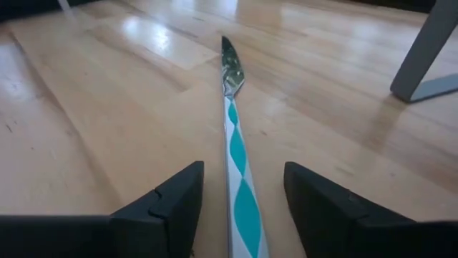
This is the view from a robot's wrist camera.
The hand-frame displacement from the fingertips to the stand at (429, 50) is 100 mm right, 52 mm up and 37 mm forward.
